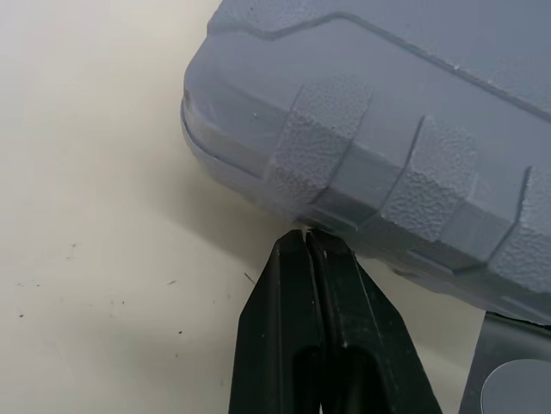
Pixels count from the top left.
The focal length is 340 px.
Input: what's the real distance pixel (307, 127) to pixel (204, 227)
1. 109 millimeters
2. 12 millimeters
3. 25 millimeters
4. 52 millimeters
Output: 4.
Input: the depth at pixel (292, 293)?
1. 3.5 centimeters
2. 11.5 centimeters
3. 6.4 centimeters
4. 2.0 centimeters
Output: 3.
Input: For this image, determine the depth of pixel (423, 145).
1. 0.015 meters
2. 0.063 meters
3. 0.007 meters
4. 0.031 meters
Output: 2.
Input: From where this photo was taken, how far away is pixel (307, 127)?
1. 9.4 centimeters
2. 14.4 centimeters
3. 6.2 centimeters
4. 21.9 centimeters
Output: 3.
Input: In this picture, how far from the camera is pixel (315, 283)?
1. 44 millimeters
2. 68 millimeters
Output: 2.
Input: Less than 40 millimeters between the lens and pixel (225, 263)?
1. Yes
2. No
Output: 2.
